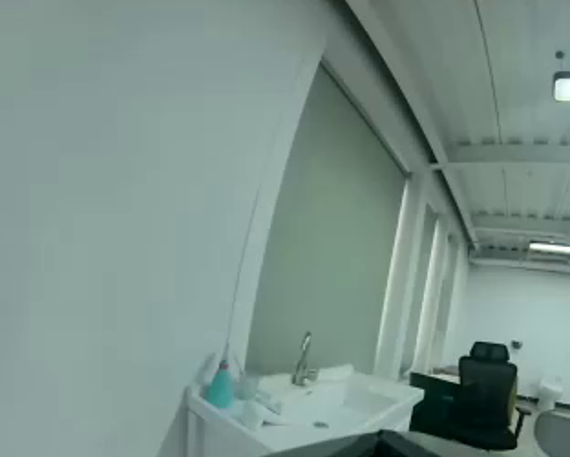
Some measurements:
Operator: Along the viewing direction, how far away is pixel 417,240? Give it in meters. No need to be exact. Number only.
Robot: 2.3
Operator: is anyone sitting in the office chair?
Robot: No, it's empty.
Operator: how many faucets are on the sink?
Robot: There is one faucet.
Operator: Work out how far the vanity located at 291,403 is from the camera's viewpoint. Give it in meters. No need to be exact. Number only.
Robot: 1.0
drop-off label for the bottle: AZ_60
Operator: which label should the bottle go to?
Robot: It should go to AZ_60.
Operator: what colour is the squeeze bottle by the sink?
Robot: The bottle is teal.
